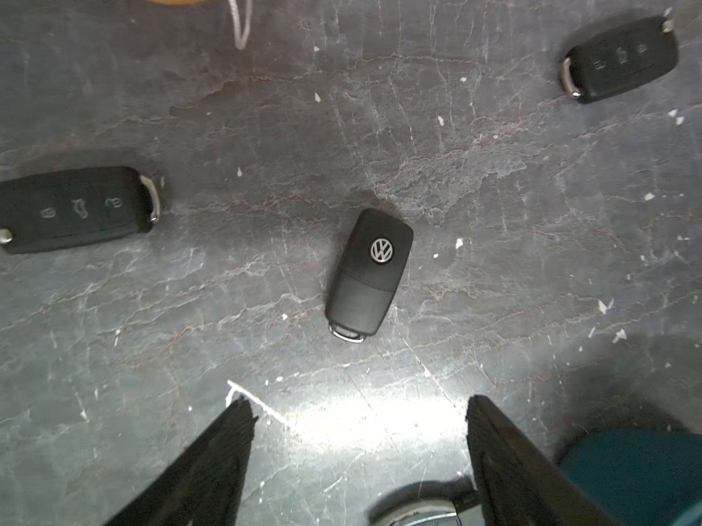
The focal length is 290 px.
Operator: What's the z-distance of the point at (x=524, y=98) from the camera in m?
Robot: 0.173 m
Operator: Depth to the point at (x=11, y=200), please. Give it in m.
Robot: 0.136 m
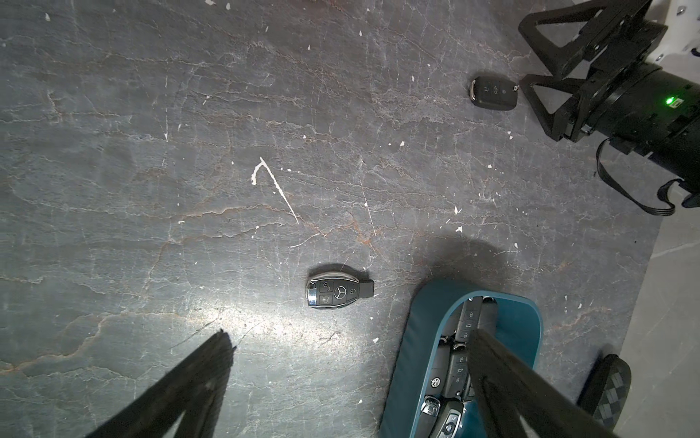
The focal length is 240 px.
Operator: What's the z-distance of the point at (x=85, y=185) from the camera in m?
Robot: 0.191 m
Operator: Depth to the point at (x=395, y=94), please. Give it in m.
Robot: 0.272 m
